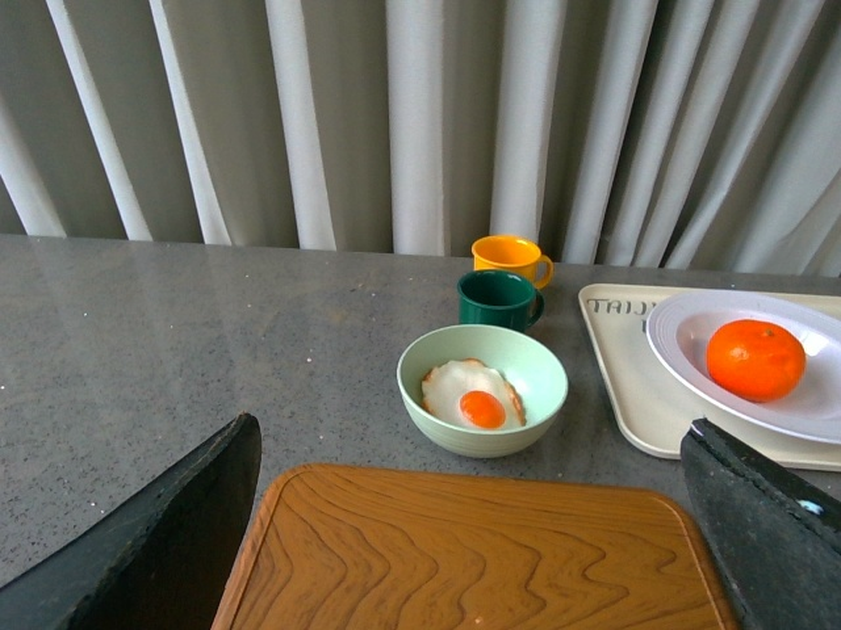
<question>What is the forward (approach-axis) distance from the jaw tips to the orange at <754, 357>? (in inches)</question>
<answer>10.8 inches ahead.</answer>
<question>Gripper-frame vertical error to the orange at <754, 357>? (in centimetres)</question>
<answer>The gripper should go 16.7 centimetres down.</answer>
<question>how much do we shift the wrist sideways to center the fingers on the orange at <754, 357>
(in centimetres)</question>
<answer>That's 26.5 centimetres to the right.</answer>
